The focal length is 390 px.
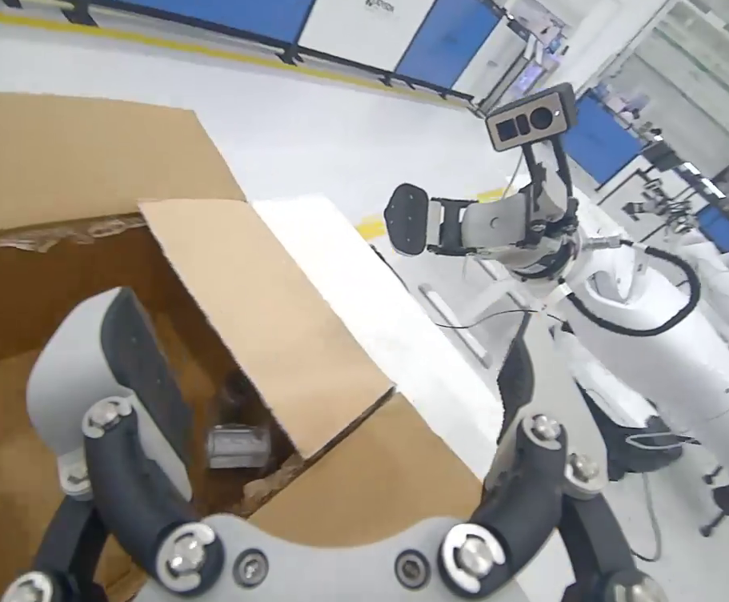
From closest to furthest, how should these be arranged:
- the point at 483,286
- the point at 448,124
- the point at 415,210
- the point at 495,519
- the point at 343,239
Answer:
the point at 495,519 → the point at 415,210 → the point at 343,239 → the point at 483,286 → the point at 448,124

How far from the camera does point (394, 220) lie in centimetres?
31.9

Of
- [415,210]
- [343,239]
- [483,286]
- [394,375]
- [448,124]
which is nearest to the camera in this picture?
[415,210]

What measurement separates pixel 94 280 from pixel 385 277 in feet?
1.64

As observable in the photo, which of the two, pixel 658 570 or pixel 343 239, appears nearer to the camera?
pixel 343 239

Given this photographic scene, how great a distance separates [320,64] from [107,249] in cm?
363.4

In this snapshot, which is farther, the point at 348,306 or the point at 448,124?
the point at 448,124

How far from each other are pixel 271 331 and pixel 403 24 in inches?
161.54

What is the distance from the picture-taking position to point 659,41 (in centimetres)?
499.3

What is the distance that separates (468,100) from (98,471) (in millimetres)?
6048

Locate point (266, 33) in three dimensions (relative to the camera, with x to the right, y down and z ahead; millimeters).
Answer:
(-706, -1935, 2642)

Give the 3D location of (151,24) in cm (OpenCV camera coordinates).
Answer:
(-129.3, -169.1, 214.1)

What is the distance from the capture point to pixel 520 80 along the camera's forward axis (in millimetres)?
5351

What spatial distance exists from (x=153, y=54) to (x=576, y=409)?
2.65 m

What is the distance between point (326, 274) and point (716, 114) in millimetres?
6852

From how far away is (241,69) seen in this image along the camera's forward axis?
2.43 m

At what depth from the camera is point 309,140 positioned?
2348 mm

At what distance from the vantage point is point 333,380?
29.4cm

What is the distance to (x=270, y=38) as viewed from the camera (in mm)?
2696

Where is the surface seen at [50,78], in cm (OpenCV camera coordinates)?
(-132.2, -94.2, 143.3)

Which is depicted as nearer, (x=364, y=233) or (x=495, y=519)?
(x=495, y=519)

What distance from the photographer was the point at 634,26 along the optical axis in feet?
14.23

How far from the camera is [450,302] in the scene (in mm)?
2040
